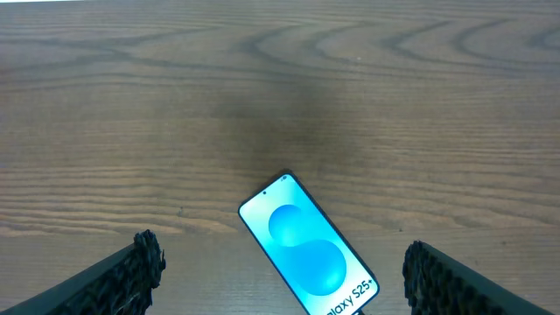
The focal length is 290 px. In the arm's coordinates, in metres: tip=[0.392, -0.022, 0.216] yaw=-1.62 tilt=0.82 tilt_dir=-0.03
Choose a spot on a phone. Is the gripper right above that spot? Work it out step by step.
Phone: pixel (327, 276)
Spot straight below the gripper: (284, 263)
Error right in the picture ≈ 0.043 m
Error up in the picture ≈ -0.011 m
Picture right, in the arm's axes = (cos(yaw), sin(yaw)) = (cos(-1.62), sin(-1.62)) = (-0.049, -0.999)
Picture up, in the arm's axes = (-sin(yaw), cos(yaw)) = (0.999, -0.049)
Move = error right * picture right + error up * picture up = 0.043 * (-0.049, -0.999) + (-0.011) * (0.999, -0.049) = (-0.013, -0.042) m
Goal = tip + move = (0.392, -0.022) + (-0.013, -0.042) = (0.379, -0.064) m
Distance to move = sqrt((-0.013)^2 + (-0.042)^2) = 0.044 m
Lined up (within 0.02 m)? 0.044 >= 0.02, so no
